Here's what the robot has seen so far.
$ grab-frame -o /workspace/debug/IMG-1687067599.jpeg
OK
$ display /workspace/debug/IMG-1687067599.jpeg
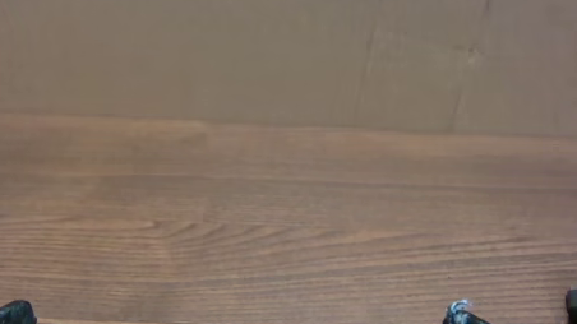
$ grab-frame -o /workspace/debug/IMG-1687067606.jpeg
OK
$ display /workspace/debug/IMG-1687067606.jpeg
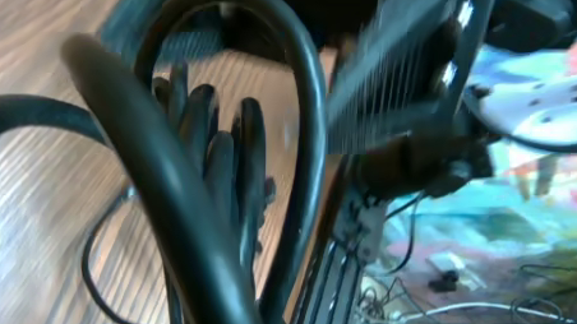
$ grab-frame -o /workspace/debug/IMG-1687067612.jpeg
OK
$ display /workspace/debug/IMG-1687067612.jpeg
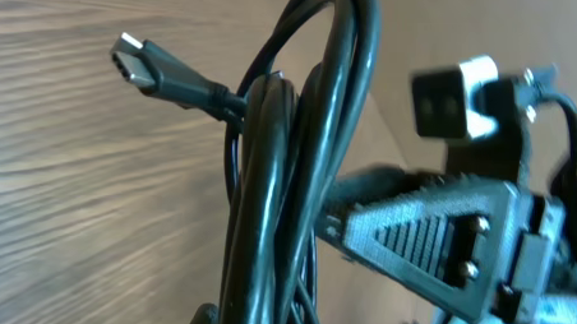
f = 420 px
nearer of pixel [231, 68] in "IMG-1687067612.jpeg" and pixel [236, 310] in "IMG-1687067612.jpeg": Pixel [236, 310] in "IMG-1687067612.jpeg".
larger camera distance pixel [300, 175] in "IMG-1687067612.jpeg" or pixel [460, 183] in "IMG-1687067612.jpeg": Pixel [460, 183] in "IMG-1687067612.jpeg".
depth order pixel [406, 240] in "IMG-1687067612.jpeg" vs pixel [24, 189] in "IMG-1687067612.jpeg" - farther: Pixel [24, 189] in "IMG-1687067612.jpeg".
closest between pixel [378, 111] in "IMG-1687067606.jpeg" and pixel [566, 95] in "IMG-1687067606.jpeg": Pixel [378, 111] in "IMG-1687067606.jpeg".
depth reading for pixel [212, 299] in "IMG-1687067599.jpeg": 31 centimetres.
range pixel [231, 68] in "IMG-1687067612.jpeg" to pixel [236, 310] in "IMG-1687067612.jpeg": 47 centimetres.
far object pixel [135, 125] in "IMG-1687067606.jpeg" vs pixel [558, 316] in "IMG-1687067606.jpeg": Pixel [558, 316] in "IMG-1687067606.jpeg".
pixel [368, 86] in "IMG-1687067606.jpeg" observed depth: 13 centimetres.
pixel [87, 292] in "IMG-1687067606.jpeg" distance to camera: 28 centimetres.
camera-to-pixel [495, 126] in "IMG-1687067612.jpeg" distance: 23 centimetres.
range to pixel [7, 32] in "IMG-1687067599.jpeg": 53 centimetres.
